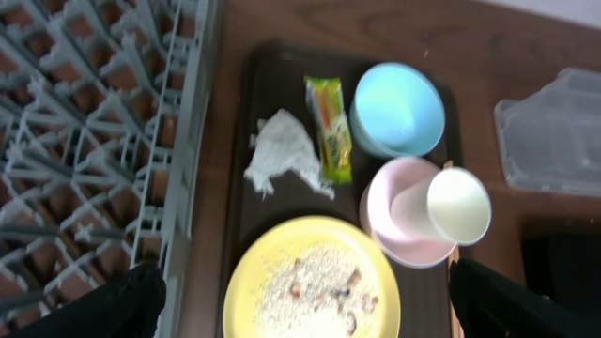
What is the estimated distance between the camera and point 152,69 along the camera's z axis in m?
0.334

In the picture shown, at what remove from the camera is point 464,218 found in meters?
0.313

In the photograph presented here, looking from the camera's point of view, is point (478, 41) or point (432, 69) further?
point (478, 41)

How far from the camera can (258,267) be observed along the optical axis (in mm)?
315

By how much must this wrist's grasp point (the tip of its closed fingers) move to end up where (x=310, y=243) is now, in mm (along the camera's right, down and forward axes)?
(9, 47, 240)

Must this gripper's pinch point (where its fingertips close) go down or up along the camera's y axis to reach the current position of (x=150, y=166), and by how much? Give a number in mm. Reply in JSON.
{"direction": "up", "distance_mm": 37}

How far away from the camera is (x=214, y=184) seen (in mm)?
329

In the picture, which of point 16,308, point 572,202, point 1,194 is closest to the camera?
point 16,308

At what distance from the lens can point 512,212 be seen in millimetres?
426

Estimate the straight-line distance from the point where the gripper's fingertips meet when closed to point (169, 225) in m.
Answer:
0.154

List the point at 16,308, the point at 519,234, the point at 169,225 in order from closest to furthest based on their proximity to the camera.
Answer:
the point at 169,225, the point at 16,308, the point at 519,234

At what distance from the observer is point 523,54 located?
1.702ft

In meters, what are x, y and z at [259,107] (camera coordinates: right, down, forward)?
(-0.051, -0.074, 0.363)

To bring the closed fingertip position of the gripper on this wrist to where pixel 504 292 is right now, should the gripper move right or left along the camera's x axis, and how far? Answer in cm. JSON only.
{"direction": "right", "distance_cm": 4.7}

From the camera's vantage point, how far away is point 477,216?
0.309 metres

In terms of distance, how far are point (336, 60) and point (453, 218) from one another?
246mm

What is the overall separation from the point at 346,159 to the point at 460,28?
1.075ft

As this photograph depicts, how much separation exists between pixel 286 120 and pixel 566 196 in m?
0.445

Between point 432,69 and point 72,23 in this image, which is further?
point 432,69

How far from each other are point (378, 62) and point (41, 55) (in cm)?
39.1

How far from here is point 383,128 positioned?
1.313ft

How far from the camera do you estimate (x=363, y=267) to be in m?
0.344

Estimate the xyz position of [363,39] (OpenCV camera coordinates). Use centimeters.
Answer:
(8.7, -18.6, 43.4)

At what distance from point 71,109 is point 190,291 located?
7.83 inches

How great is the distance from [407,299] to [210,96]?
1.075 feet

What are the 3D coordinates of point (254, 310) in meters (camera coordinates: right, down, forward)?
(-0.048, 0.141, 0.305)

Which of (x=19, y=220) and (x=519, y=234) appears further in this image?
(x=519, y=234)
